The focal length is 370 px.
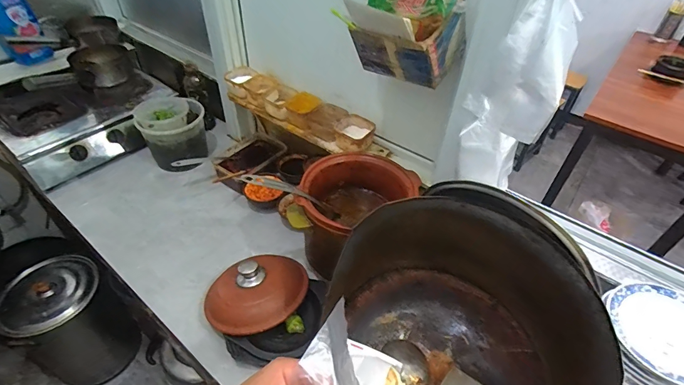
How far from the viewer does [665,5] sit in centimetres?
150.3

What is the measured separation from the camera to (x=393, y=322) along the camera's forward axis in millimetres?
690

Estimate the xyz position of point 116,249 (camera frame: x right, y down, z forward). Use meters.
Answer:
(-0.508, 0.128, 0.829)

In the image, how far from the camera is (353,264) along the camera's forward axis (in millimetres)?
657

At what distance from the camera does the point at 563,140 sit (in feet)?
6.960

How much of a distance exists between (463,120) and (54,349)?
1.328 m

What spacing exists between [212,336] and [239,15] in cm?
69.5

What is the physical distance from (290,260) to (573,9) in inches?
25.70

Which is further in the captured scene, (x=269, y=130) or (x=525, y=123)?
(x=269, y=130)

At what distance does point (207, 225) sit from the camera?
0.917 m

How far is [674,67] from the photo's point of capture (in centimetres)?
135.8

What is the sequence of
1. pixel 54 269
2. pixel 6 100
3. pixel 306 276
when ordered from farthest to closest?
pixel 54 269 > pixel 6 100 > pixel 306 276

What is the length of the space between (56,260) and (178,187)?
0.538m

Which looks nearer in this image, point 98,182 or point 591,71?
point 98,182

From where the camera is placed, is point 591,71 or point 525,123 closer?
point 525,123

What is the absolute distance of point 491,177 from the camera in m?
0.627

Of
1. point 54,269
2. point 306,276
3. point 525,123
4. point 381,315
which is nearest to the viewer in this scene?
point 525,123

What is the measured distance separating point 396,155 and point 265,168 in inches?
15.38

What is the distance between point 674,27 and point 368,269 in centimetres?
175.2

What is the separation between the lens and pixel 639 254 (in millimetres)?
657

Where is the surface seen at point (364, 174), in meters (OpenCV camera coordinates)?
(0.050, -0.042, 0.833)

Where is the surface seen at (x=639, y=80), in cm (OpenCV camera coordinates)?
(111.8, -42.0, 138.6)

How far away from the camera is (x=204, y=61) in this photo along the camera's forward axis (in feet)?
3.286
